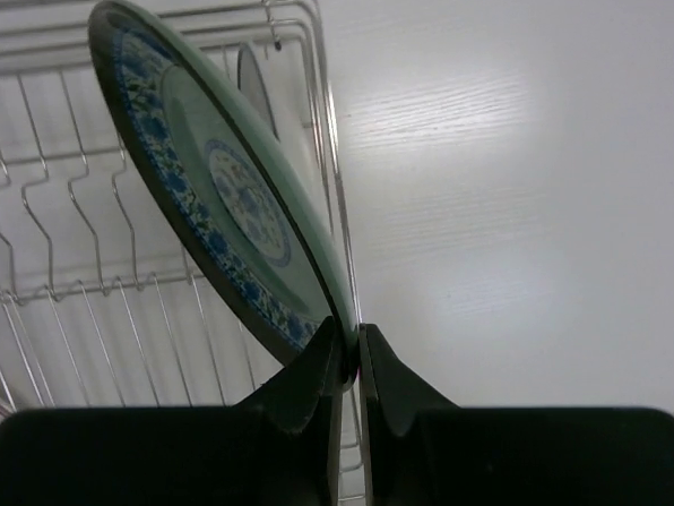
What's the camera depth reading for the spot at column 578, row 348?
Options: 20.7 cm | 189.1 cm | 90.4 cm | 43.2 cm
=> 43.2 cm
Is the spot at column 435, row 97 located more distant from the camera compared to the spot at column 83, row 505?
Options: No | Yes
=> Yes
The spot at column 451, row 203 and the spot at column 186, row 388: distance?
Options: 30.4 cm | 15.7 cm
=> 30.4 cm
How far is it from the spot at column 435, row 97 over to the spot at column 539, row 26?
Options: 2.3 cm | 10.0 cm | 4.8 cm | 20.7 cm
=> 10.0 cm
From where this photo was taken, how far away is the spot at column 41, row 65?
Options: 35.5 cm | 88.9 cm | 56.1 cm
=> 35.5 cm
